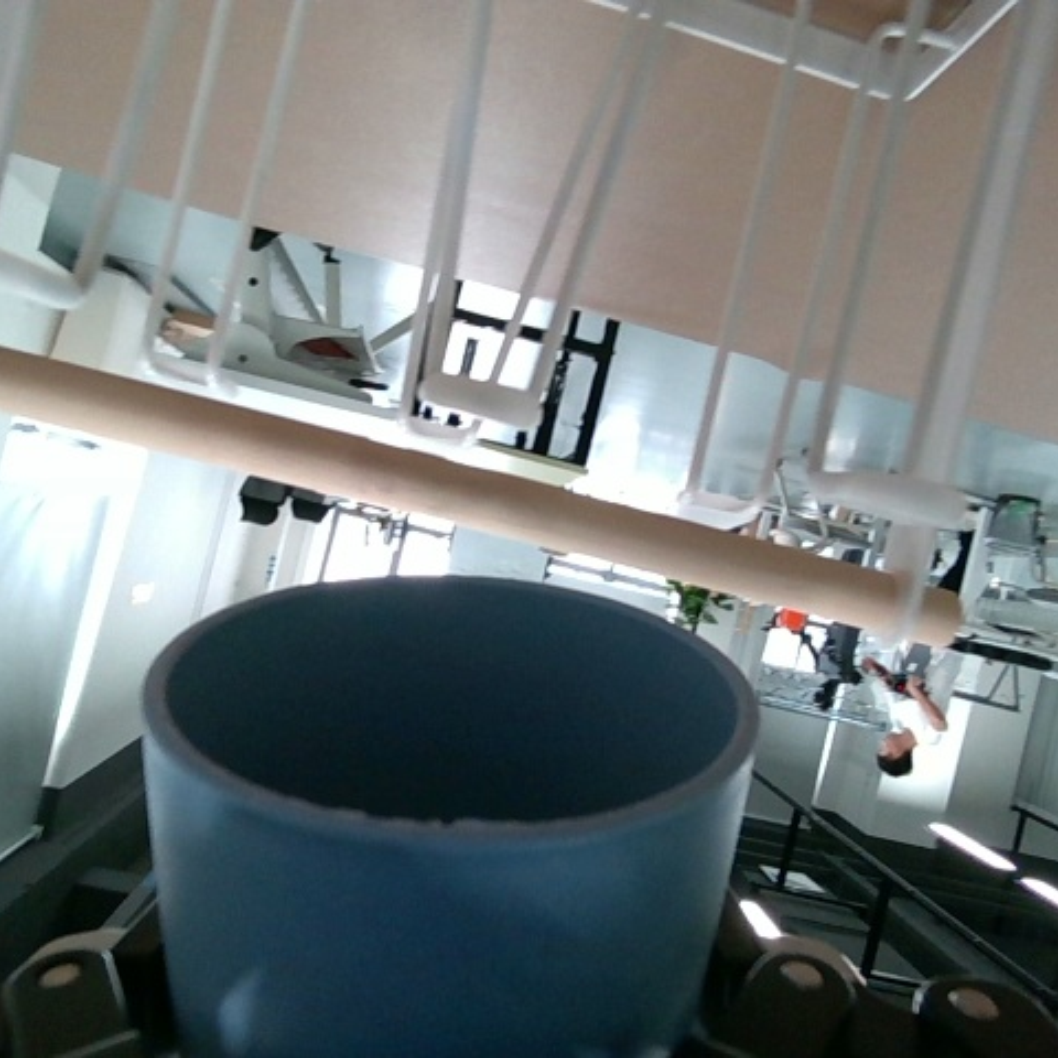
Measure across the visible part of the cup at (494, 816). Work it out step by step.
True size ≈ 6.9 cm
Opposite edges: (148, 816), (739, 816)
Size in pixels = 739 − 148 = 591 px
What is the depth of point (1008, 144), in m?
0.171
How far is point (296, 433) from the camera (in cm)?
17.4
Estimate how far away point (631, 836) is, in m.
0.088
